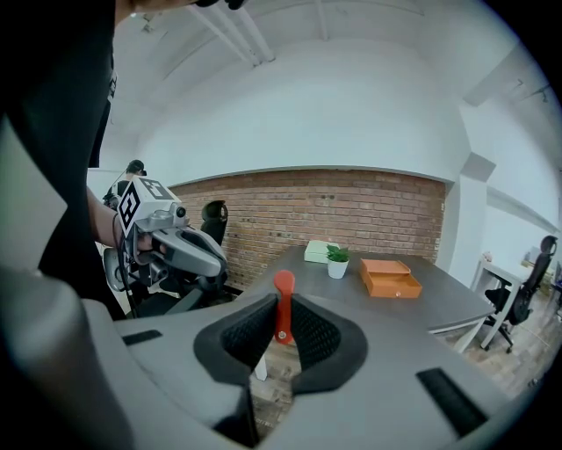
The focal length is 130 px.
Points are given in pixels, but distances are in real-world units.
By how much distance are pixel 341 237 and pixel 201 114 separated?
2.193m

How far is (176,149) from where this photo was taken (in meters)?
1.492

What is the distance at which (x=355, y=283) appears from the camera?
59.1 cm

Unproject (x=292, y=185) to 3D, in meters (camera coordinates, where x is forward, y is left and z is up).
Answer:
(1.190, -0.099, 0.369)

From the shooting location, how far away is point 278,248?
1.304 m

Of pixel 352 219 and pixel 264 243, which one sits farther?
pixel 264 243

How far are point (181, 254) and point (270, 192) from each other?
3.887 feet

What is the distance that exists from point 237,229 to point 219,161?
77.8cm

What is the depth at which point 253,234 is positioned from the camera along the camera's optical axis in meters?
1.380

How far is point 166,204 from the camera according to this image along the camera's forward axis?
171 millimetres

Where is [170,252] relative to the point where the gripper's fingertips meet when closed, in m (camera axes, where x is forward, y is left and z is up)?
(0.033, 0.136, 0.019)

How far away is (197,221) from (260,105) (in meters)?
1.607

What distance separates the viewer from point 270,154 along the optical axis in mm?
1072

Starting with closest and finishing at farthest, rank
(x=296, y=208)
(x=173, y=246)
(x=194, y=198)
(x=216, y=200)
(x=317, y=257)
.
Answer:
(x=173, y=246) < (x=317, y=257) < (x=216, y=200) < (x=296, y=208) < (x=194, y=198)

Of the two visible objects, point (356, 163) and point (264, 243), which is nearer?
point (356, 163)

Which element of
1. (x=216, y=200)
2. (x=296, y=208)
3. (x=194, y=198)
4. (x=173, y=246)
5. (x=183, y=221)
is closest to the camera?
(x=173, y=246)

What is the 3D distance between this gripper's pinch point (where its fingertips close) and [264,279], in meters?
0.574

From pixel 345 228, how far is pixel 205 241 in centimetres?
111.8

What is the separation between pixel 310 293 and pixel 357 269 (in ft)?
1.357

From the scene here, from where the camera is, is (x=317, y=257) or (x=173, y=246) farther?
(x=317, y=257)

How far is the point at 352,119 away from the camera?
809mm

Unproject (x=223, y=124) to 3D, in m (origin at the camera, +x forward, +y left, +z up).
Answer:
(1.173, 0.641, 1.112)

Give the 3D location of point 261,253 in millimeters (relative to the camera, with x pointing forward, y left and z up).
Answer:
(1375, 221, -294)

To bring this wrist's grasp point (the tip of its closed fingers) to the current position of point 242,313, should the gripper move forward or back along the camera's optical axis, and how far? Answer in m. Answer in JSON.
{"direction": "back", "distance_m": 0.032}

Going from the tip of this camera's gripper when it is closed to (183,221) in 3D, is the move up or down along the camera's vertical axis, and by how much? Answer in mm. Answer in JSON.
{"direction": "up", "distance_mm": 61}

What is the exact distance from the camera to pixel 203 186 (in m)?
1.550

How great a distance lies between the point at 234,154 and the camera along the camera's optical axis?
118.7 centimetres
